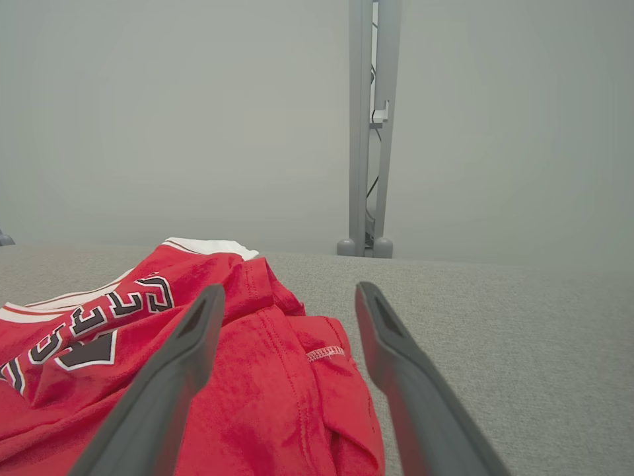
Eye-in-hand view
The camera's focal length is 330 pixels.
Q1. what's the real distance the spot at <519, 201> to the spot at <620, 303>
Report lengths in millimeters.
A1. Straight line: 339mm.

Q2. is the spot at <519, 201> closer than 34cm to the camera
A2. no

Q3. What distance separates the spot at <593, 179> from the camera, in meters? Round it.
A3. That's 0.58m.

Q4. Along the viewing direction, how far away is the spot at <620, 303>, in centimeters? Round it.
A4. I'd estimate 32cm.

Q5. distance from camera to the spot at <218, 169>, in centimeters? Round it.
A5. Maybe 67cm.

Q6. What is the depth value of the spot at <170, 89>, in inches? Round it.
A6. Maybe 24in.

